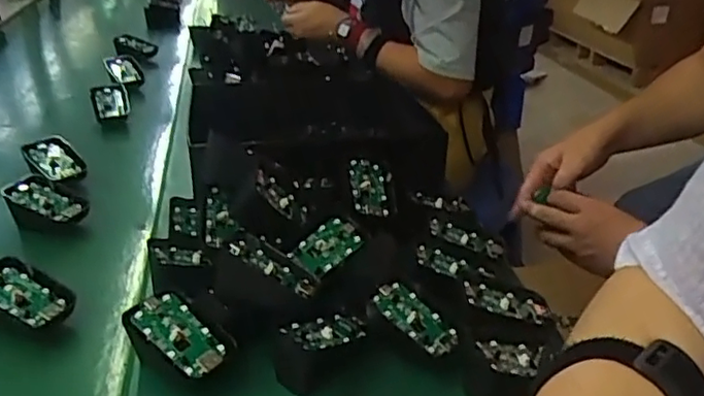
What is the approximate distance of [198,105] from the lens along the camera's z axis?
0.723 m

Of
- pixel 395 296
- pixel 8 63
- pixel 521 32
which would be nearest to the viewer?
pixel 395 296

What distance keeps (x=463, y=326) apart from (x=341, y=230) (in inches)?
4.59

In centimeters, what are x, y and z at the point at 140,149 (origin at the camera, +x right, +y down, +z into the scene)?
(-25.1, -5.8, 77.6)

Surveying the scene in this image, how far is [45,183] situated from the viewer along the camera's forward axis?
0.597m

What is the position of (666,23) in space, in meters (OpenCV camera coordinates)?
(1.225, -0.681, 2.470)

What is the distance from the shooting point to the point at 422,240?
1.671 ft

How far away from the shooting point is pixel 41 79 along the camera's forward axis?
53.75 inches

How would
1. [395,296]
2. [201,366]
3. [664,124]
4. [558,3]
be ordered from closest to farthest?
1. [201,366]
2. [395,296]
3. [664,124]
4. [558,3]

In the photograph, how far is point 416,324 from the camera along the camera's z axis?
433 mm

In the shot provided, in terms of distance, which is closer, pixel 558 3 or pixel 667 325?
pixel 667 325

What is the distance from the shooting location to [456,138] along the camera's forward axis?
3.743 feet

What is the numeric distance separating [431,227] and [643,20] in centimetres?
226.9

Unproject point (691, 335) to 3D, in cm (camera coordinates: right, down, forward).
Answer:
(15.8, 6.4, 29.7)

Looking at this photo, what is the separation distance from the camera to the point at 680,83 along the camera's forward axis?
2.634 feet

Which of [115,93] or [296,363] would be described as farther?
[115,93]

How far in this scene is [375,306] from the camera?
436 millimetres

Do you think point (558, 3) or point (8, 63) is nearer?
point (8, 63)

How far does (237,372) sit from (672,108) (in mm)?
662

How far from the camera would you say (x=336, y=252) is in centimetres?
47.8

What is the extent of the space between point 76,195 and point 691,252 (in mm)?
511

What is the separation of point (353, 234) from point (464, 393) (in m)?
0.146

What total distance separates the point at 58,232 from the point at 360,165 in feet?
0.907
